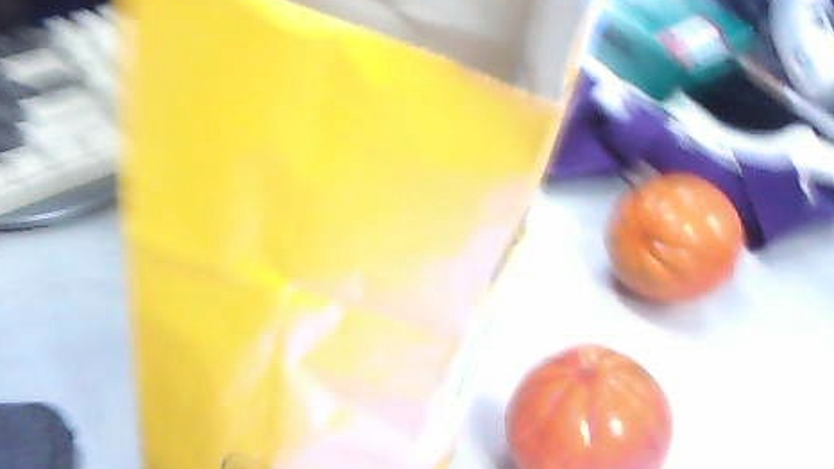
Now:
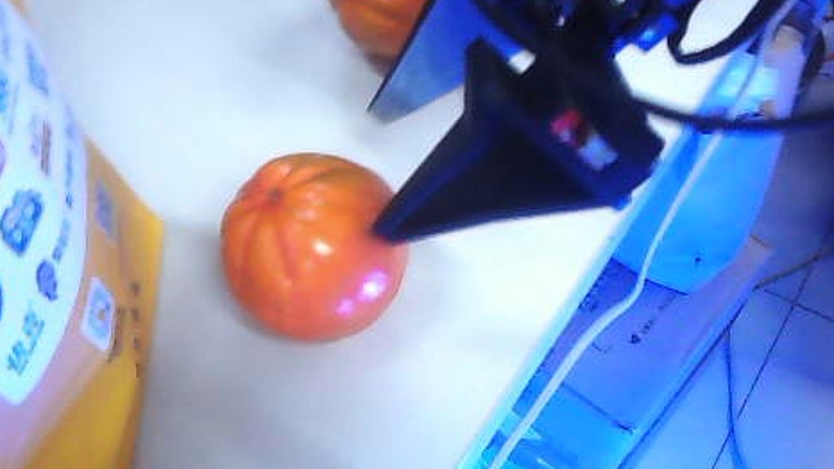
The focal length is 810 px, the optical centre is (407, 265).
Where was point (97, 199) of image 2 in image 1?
hidden
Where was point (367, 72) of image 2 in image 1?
[612, 300]
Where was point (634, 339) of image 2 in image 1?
out of view
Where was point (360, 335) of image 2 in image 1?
out of view
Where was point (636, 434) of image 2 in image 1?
out of view
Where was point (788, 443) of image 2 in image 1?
out of view
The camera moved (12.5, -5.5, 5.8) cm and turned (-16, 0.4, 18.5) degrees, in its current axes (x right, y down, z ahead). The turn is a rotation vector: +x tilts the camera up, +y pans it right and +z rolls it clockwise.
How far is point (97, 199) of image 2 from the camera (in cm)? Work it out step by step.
Match in image 1: hidden, so can't triangulate
Depth by eye ≈ 28.7 cm
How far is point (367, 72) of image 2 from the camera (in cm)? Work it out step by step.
Match in image 1: (612, 300)
Lens distortion: small
Without the rotation = (612, 300) rotated by (16, -0.4, -18.5) degrees = (577, 5)
Shift in x = 577 − 367 = 210 px
Pixels from centre = 577 − 407 = 170 px
Depth = (focal length × move right − pixels from centre × move ahead) / shift = (810 × 12.5 − 170 × 5.8) / 210 = (10125 − 986) / 210 = 9139 / 210 = 43.5 cm
